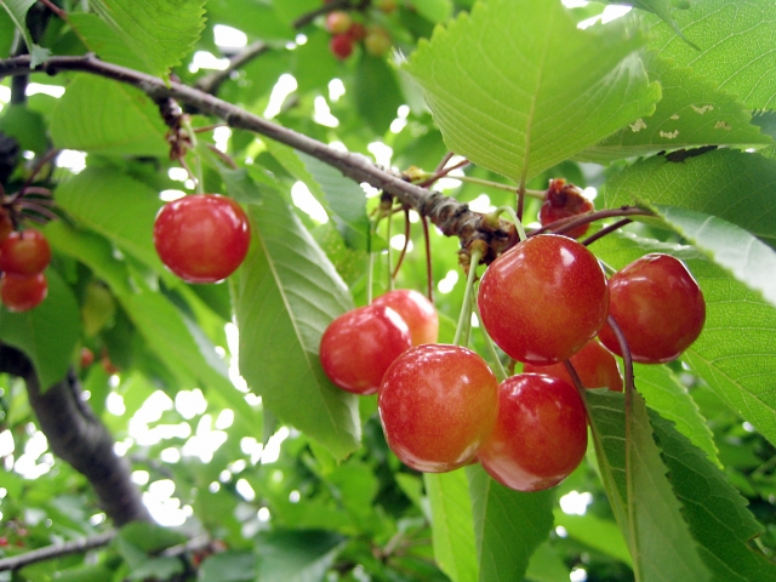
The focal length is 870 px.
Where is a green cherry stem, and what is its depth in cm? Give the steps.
Pixel: (468, 294)
Edge pixels: (457, 344), (477, 244)
Size in pixels = sqrt((477 - 457)^2 + (344 - 244)^2) = 102 px
Physical size: about 1.9 cm
Depth = focal length * physical size / size in pixels = 870 * 1.9 / 102 = 16.2 cm
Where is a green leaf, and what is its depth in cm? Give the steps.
Pixel: (294, 329)
Edge pixels: (264, 195), (337, 457)
Size in pixels = sqrt((337 - 264)^2 + (457 - 195)^2) = 272 px
Physical size: about 6.4 cm
Depth = focal length * physical size / size in pixels = 870 * 6.4 / 272 = 20.5 cm
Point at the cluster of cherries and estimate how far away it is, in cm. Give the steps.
Pixel: (535, 334)
Edge pixels: (338, 384), (702, 297)
Size in pixels = sqrt((702 - 338)^2 + (384 - 297)^2) = 374 px
Physical size: about 6.5 cm
Depth = focal length * physical size / size in pixels = 870 * 6.5 / 374 = 15.1 cm
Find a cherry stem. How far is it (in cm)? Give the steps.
Pixel: (628, 420)
Edge pixels: (614, 318), (633, 541)
Size in pixels = sqrt((633 - 614)^2 + (541 - 318)^2) = 224 px
Physical size: about 3.9 cm
Depth = focal length * physical size / size in pixels = 870 * 3.9 / 224 = 15.1 cm
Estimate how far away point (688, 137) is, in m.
0.16
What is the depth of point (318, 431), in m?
0.19
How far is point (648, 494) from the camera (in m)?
0.14
